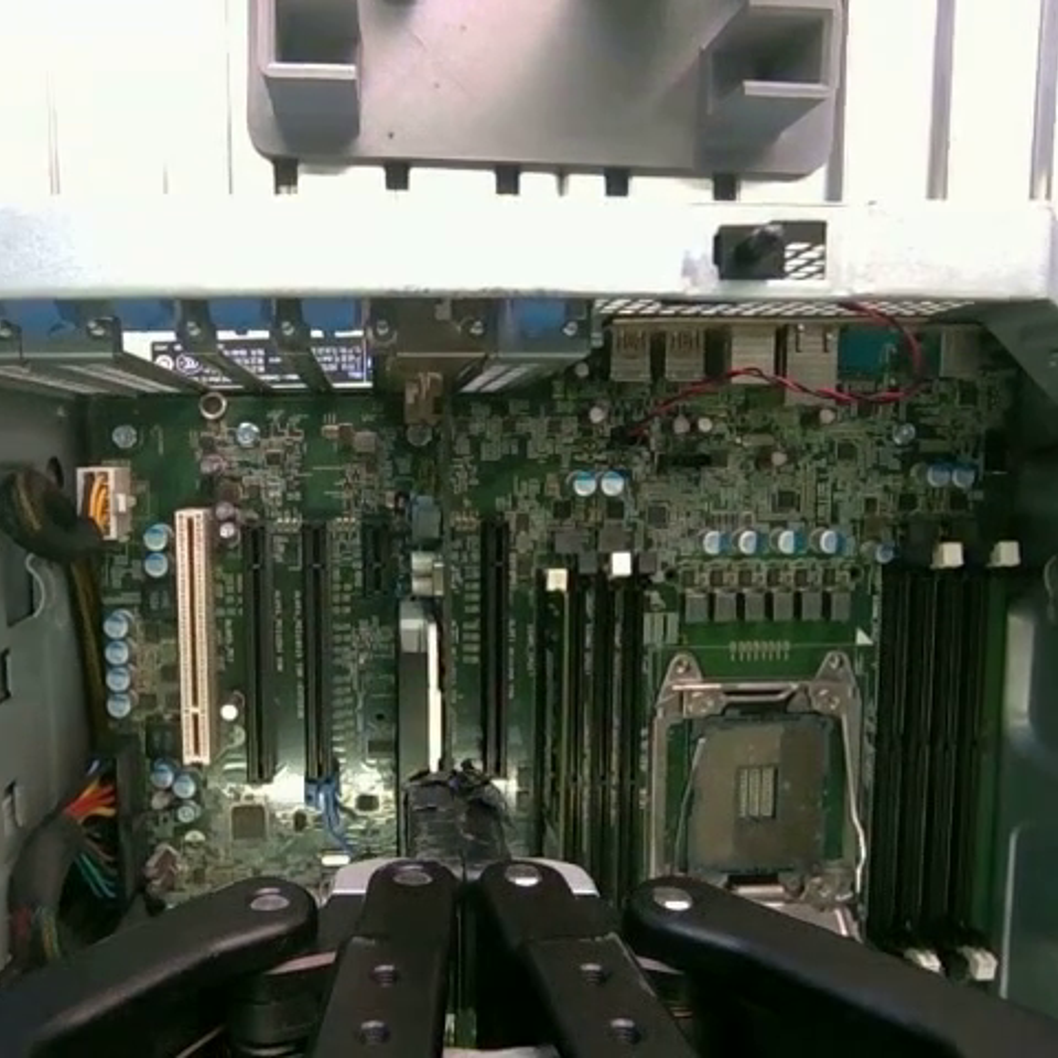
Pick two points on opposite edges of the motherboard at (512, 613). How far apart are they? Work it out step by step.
Actual span ≈ 27.4 cm
Edge pixels: (106, 613), (887, 613)
Span in pixels = 887 - 106 = 781 px
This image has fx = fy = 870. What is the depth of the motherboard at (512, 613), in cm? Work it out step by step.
Distance from the camera = focal length × actual span / span in pixels = 870 × 27.4 / 781 = 30.5 cm
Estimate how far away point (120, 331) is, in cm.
18.6
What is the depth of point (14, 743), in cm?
24.7
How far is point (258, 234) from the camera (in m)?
0.145
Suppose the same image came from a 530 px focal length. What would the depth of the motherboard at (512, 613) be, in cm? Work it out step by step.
Distance from the camera = focal length × actual span / span in pixels = 530 × 27.4 / 781 = 18.6 cm
